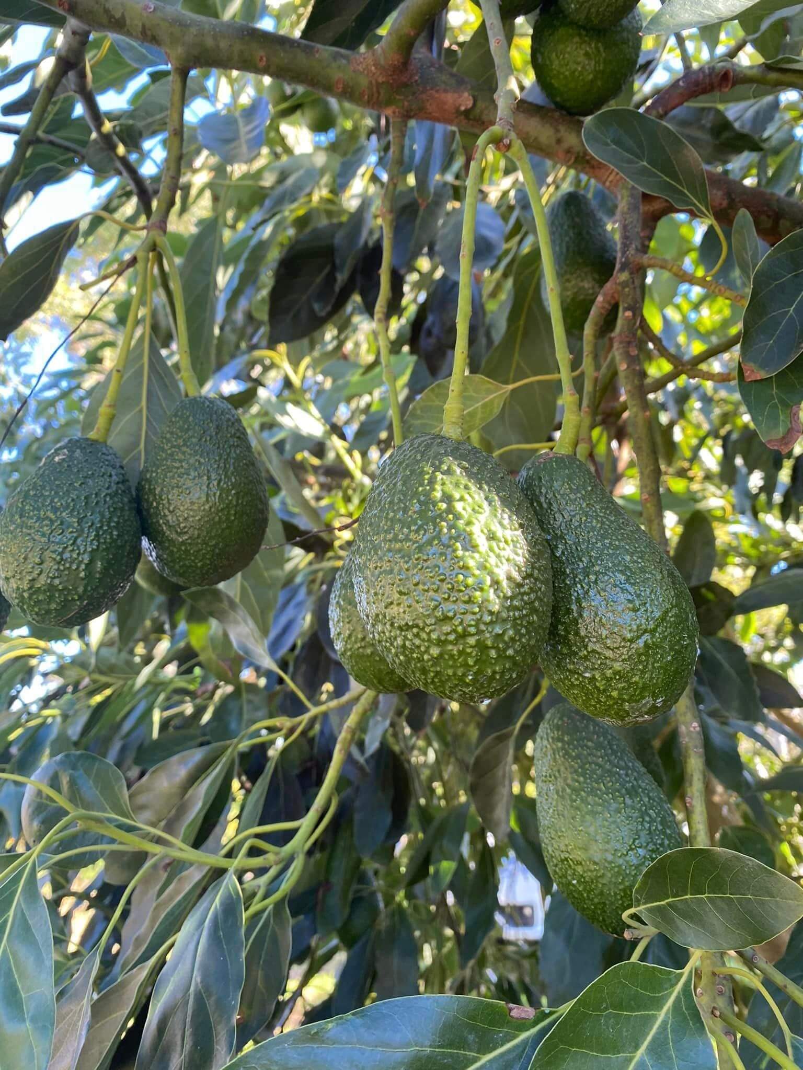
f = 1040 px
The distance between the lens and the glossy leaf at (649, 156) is 39.9 cm.
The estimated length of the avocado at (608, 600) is 9.2 cm.
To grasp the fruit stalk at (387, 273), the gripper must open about 0.4 cm.
